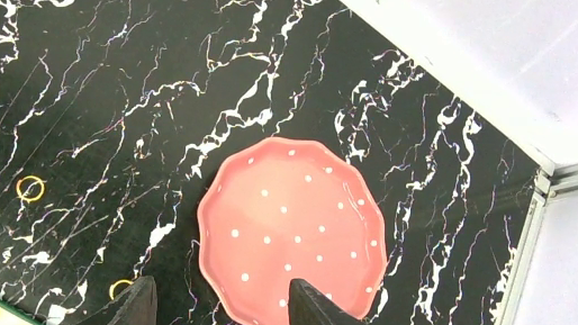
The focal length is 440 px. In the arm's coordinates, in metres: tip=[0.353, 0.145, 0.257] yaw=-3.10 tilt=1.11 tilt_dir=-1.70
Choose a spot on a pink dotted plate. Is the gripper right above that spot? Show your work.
Pink dotted plate: at (285, 213)
Spot straight below the gripper: (132, 309)
Gap right in the picture ≈ 0.141 m
Gap up in the picture ≈ 0.091 m
Picture right, in the arm's axes = (cos(yaw), sin(yaw)) = (cos(-3.10), sin(-3.10)) = (-0.999, -0.042)
Picture up, in the arm's axes = (-sin(yaw), cos(yaw)) = (0.042, -0.999)
Move = gap right * picture right + gap up * picture up = 0.141 * (-0.999, -0.042) + 0.091 * (0.042, -0.999) = (-0.137, -0.097) m
New position = tip + move = (0.353, 0.145) + (-0.137, -0.097) = (0.216, 0.048) m
Length of the move = sqrt((-0.137)^2 + (-0.097)^2) = 0.168 m
Lined up (within 0.02 m)? 0.168 >= 0.02, so no
